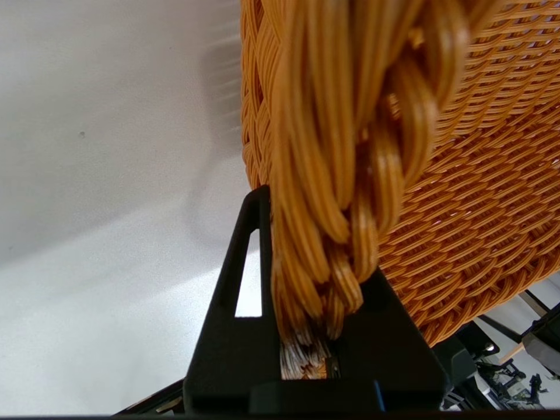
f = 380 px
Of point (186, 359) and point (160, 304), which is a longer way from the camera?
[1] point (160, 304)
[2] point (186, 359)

[2] point (186, 359)

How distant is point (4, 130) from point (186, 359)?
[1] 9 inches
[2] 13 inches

[1] 9 inches

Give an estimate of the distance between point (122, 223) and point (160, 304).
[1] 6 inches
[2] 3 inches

[2] 3 inches

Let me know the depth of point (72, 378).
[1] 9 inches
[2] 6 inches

[1] 9 inches

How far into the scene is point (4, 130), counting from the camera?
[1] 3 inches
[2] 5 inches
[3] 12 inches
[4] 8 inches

[2] 5 inches

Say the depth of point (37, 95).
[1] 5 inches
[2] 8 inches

[1] 5 inches

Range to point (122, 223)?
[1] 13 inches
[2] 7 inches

[2] 7 inches

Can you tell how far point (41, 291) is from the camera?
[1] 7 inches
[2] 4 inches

[1] 7 inches

